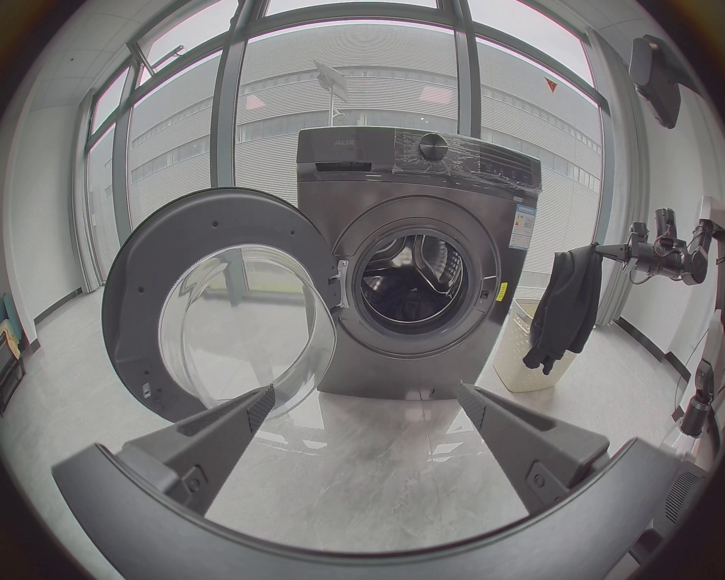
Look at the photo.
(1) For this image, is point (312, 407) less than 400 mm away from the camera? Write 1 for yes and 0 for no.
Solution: 0
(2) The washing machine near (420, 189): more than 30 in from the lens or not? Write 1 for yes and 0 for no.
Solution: 0
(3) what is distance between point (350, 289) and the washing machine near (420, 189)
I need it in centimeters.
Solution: Best guess: 27.8 cm.
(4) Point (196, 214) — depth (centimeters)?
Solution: Depth: 17.6 cm.
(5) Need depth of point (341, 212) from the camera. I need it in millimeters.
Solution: About 402 mm.
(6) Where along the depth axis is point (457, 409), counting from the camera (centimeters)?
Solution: The depth is 61.6 cm.
